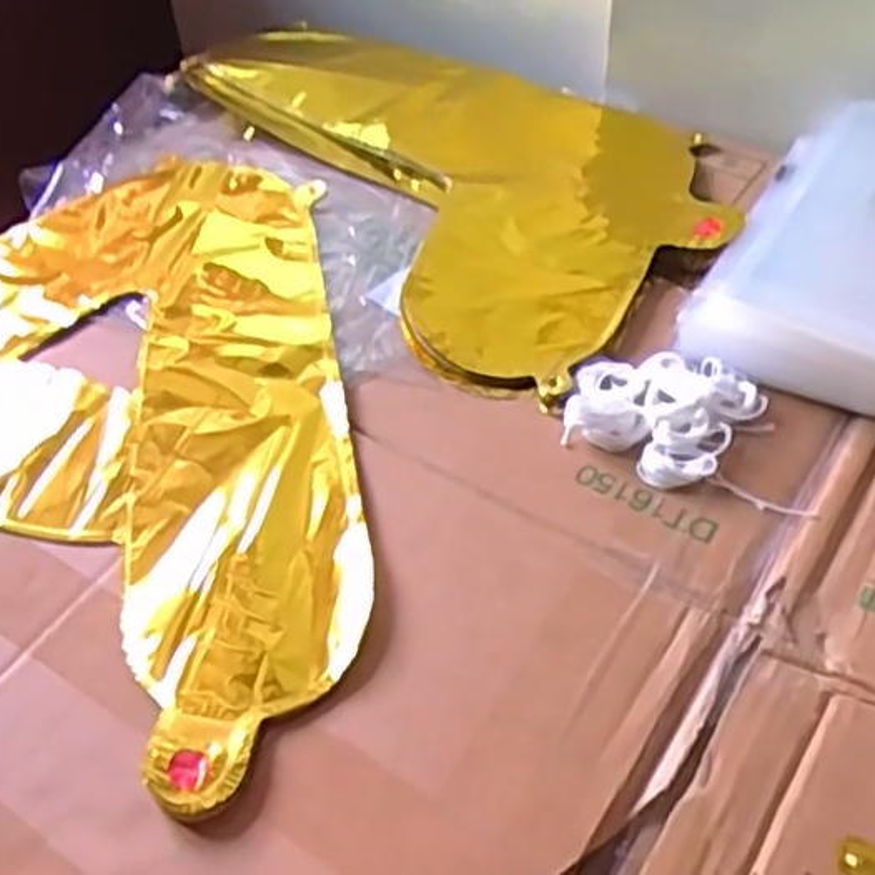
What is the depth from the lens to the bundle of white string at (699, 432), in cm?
47.1
